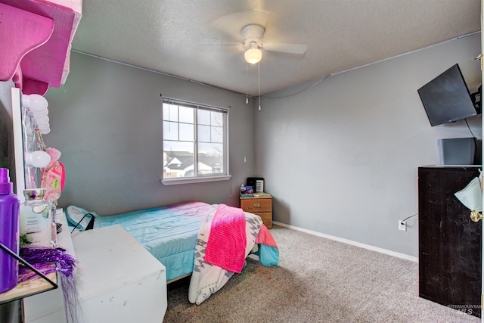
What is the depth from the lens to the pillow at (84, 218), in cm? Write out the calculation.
Edges: (65, 213), (95, 224)
Actual size across the view: about 31.2 cm
Apparent size = sqrt((95 - 65)^2 + (224 - 213)^2) = 32 px
Focal length: about 230 px
Depth = focal length * actual size / apparent size = 230 * 31.2 / 32 = 224.2 cm
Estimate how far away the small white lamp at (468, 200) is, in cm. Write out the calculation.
Edges: (475, 177), (475, 222)
Actual size across the view: about 33.1 cm
Apparent size = 222 - 177 = 45 px
Depth = focal length * actual size / apparent size = 230 * 33.1 / 45 = 169.2 cm
